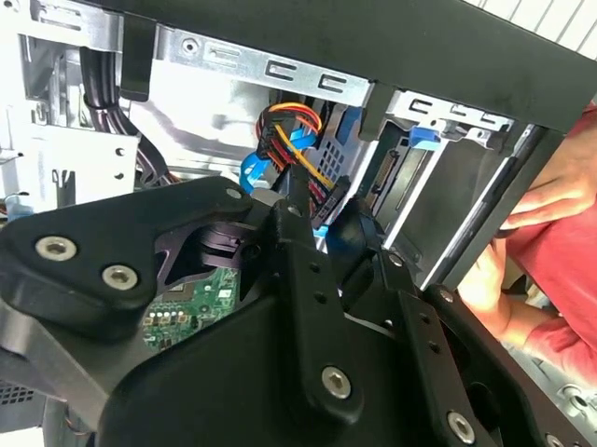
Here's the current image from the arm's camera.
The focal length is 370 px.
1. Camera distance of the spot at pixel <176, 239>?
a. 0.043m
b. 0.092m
b
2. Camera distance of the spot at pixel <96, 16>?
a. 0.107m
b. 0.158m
a
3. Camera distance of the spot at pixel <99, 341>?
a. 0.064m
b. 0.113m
a
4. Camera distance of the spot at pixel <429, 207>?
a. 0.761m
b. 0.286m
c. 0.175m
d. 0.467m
b
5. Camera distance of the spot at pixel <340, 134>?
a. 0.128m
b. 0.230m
b
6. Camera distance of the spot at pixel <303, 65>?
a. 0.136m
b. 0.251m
a
